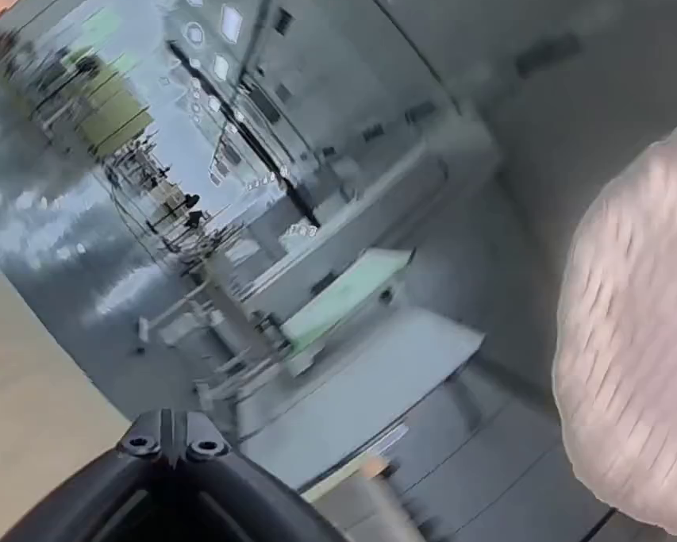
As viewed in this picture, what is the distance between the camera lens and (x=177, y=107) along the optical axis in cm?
533.9

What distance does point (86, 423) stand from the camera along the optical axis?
2.744ft

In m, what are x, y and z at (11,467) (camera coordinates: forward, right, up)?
(0.484, -0.433, -0.302)

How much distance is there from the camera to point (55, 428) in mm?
681

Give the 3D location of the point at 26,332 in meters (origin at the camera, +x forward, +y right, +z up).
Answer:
(0.783, -0.641, -0.147)

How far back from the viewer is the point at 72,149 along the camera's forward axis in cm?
462.5

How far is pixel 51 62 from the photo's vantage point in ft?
14.227

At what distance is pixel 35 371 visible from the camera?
2.372ft

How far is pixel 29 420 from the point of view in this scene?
23.92 inches

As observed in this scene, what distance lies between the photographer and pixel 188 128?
17.734ft

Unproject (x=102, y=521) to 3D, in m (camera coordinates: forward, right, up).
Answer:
(0.062, -0.036, -0.044)

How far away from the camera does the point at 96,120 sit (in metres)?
4.686
